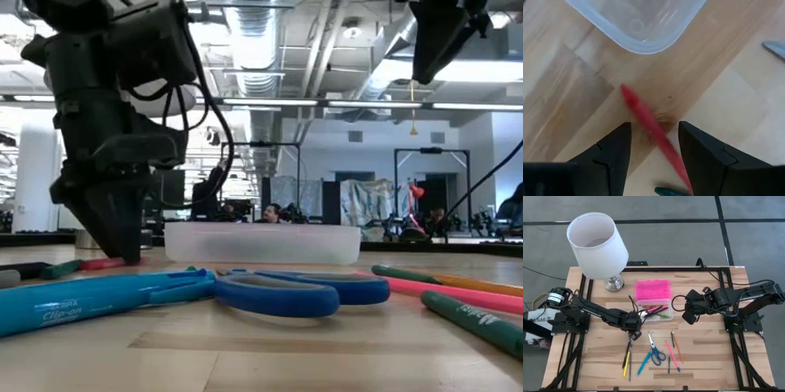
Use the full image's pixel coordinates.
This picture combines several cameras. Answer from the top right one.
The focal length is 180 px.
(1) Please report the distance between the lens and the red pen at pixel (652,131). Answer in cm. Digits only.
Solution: 10.5
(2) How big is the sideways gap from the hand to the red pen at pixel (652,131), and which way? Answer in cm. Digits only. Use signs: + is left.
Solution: 0.3
